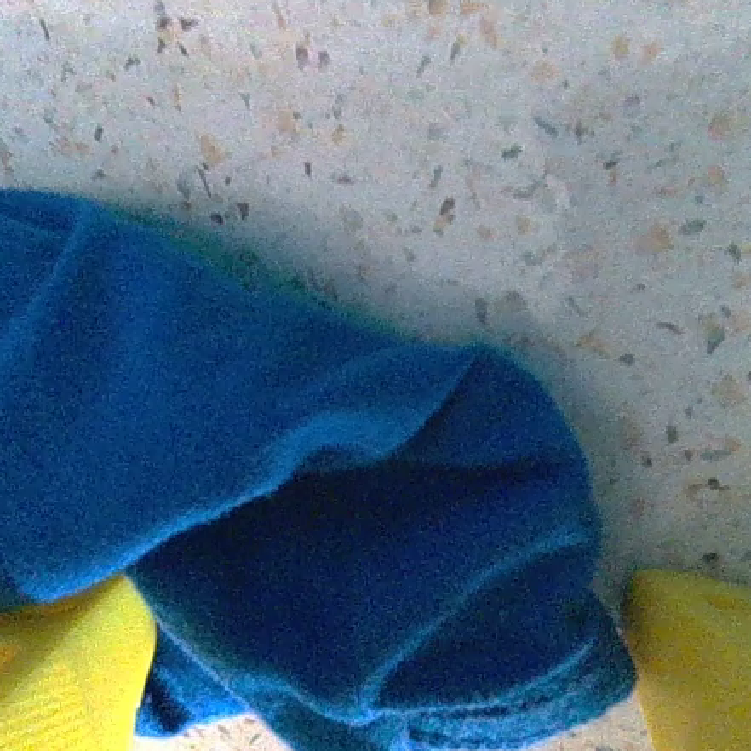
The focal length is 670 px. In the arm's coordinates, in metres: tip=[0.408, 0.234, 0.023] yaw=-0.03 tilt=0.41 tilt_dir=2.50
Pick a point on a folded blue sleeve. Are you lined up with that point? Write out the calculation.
Folded blue sleeve: at (392, 569)
Going straight down, the gripper lands at: (387, 601)
Gap right in the picture ≈ 0.004 m
Gap up in the picture ≈ 0.010 m
Picture right, in the arm's axes = (cos(yaw), sin(yaw)) = (cos(-0.03), sin(-0.03)) = (1.000, -0.030)
Picture up, in the arm's axes = (-sin(yaw), cos(yaw)) = (0.030, 1.000)
Move = gap right × picture right + gap up × picture up = 0.004 × (1.000, -0.030) + 0.010 × (0.030, 1.000) = (0.004, 0.010) m
New position = tip + move = (0.408, 0.234) + (0.004, 0.010) = (0.412, 0.244) m
Length of the move = √(0.004² + 0.010²) = 0.011 m
Lined up (within 0.02 m)? 0.011 < 0.02, so yes
